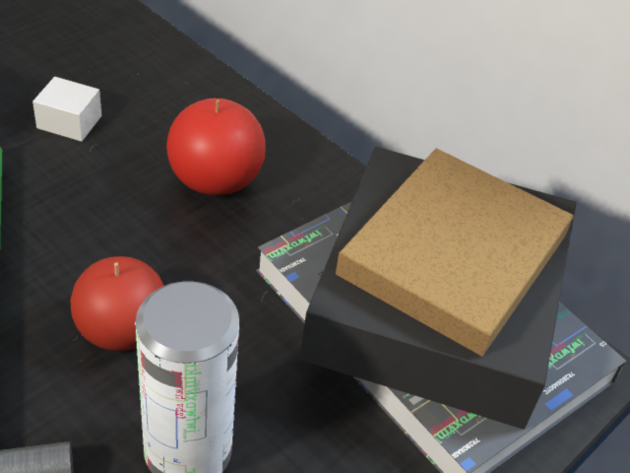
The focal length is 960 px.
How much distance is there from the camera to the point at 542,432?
2.040ft

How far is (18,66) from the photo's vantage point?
829 millimetres

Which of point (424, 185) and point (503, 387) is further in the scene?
point (424, 185)

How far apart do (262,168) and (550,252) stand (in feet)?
0.840

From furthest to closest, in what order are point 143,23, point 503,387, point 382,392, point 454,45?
point 143,23
point 454,45
point 382,392
point 503,387

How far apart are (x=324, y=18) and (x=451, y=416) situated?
0.474 m

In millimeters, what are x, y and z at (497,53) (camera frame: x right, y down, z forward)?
(152, -152, 797)

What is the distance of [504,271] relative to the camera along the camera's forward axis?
1.922 ft

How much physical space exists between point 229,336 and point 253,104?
1.227 ft

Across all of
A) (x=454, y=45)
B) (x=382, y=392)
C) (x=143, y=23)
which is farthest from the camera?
(x=143, y=23)

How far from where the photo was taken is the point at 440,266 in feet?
1.914

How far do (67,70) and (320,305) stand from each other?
0.381 meters

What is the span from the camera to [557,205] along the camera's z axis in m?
0.662

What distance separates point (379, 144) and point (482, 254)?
0.386 meters

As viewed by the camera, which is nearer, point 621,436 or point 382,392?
point 382,392

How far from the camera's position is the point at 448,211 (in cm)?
61.7

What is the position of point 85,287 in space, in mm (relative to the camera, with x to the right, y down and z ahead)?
(-145, 32, 604)

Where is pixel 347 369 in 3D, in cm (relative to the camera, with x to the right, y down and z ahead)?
(2.1, 8.3, 60.3)

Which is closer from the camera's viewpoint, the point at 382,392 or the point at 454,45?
the point at 382,392

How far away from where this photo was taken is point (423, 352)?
0.570m

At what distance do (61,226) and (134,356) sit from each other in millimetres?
132

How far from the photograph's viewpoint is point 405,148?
3.079 feet

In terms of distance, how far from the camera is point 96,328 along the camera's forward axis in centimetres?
60.1
